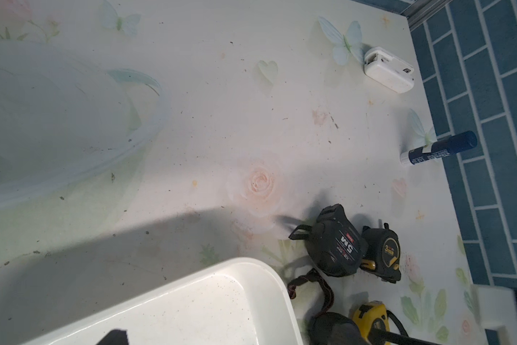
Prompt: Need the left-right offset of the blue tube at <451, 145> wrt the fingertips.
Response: Roughly 0.337 meters right.

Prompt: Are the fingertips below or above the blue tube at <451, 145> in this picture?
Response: In the picture, the fingertips are below the blue tube at <451, 145>.

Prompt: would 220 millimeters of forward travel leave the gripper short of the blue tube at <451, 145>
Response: yes

